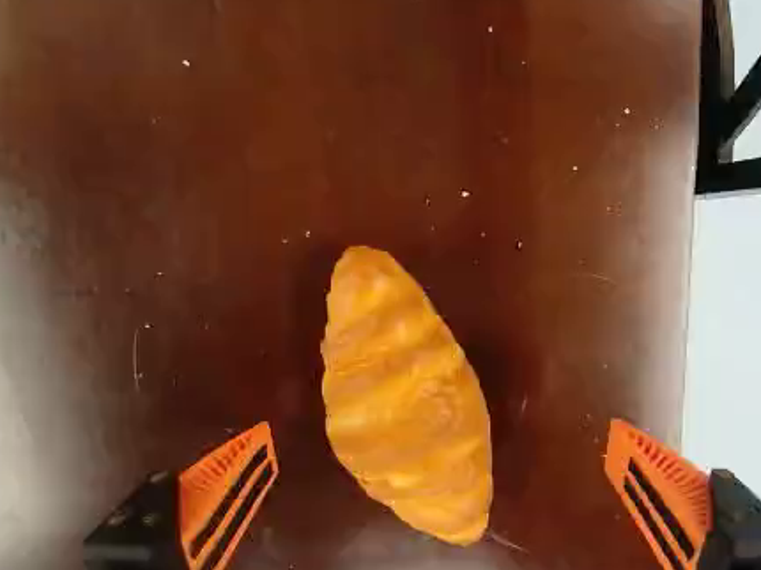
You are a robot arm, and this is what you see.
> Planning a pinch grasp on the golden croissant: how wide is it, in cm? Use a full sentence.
The golden croissant is approximately 6.3 cm in width.
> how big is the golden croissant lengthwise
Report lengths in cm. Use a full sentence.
End to end, the golden croissant spans about 11.5 cm.
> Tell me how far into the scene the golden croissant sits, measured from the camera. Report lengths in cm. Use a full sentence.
Relative to the camera, the golden croissant sits at a depth of 16.0 cm.
